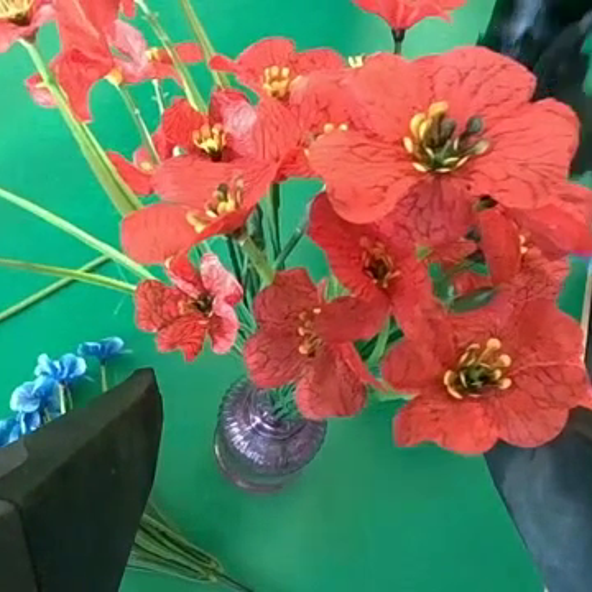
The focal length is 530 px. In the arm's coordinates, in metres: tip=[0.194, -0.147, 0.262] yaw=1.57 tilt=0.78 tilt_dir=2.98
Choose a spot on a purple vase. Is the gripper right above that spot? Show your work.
Purple vase: pixel (268, 436)
Where the gripper would land: (323, 394)
Offset right in the image ≈ 0.014 m (as if seen from straight overhead; perspective puts the point's pixel left of the landing spot)
Offset up in the image ≈ 0.019 m (as if seen from straight overhead; perspective puts the point's pixel below the landing spot)
Image right, in the arm's axes = (cos(yaw), sin(yaw)) = (cos(1.57), sin(1.57)) = (0.001, 1.000)
Image up, in the arm's axes = (-sin(yaw), cos(yaw)) = (-1.000, 0.001)
Move = offset right · image right + offset up · image up = 0.014 · (0.001, 1.000) + 0.019 · (-1.000, 0.001) = (-0.019, 0.014) m
Target = tip + move = (0.194, -0.147) + (-0.019, 0.014) = (0.175, -0.133) m
Length of the move = √((-0.019)² + 0.014²) = 0.024 m
Lined up (within 0.02 m)? 0.024 ≥ 0.02, so no
